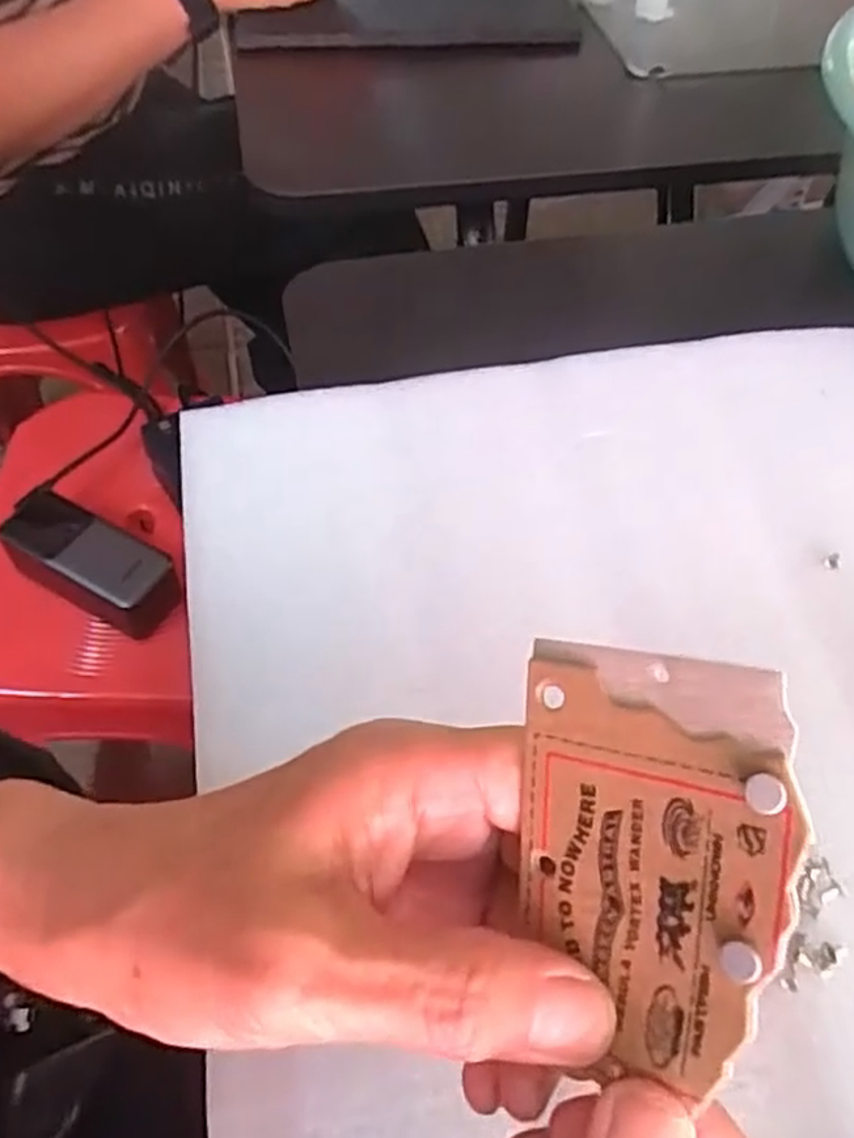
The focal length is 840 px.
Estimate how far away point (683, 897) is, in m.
0.161
